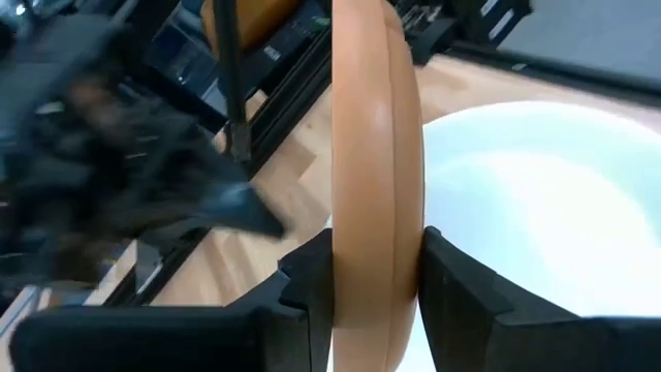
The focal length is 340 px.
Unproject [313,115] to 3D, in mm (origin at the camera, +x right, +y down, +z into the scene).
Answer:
(-25, -94, 427)

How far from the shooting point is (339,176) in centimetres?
8.5

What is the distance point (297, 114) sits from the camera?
436 millimetres

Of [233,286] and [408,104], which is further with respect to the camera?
[233,286]

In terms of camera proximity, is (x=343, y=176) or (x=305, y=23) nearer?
(x=343, y=176)

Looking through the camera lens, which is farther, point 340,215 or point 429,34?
point 429,34

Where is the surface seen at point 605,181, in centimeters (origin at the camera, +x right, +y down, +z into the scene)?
(16.3, -0.5, 19.8)

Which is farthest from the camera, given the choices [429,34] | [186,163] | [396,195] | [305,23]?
[305,23]

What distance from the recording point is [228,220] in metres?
0.185

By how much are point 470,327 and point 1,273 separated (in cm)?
19.6

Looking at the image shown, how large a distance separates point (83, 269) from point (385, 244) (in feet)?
0.543

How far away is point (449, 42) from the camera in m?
0.329

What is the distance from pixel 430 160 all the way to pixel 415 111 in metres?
0.194

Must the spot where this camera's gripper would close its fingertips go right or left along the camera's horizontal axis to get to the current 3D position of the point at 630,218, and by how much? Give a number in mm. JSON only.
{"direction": "right", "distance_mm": 155}

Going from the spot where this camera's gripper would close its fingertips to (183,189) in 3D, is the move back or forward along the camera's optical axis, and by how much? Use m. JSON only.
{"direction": "forward", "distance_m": 0.064}

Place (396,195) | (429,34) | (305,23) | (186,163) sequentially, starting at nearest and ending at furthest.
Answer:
(396,195)
(186,163)
(429,34)
(305,23)

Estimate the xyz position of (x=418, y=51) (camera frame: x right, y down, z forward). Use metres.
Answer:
(0.087, -0.140, 0.338)

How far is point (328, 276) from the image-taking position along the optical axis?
8.6 cm

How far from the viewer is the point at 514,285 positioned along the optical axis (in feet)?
0.229

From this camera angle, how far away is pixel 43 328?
0.035m

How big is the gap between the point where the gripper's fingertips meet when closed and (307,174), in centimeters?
27.5

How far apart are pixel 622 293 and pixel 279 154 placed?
1.171ft

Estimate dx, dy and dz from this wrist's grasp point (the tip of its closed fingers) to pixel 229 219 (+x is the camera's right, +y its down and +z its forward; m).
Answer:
(-0.067, -0.002, 0.075)

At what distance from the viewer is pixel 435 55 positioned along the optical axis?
334 mm

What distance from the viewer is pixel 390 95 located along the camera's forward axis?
0.273 ft

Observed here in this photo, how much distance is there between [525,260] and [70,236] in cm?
25.0

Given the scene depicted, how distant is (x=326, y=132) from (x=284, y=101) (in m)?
0.101
